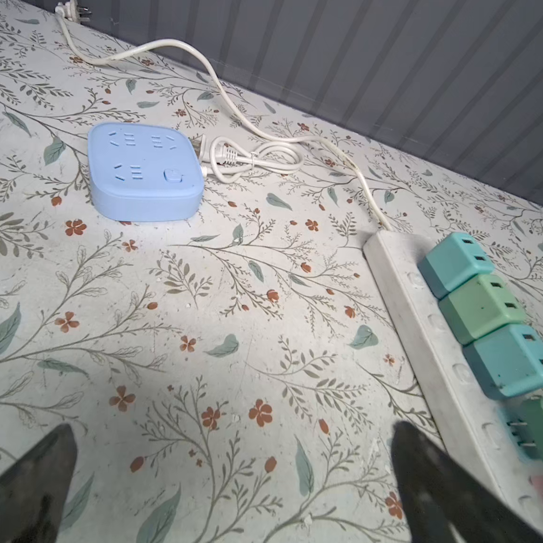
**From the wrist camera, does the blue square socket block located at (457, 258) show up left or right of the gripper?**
right

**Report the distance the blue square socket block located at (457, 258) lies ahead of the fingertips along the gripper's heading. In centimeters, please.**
19

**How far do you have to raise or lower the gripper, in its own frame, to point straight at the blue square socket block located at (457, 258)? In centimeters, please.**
4 down

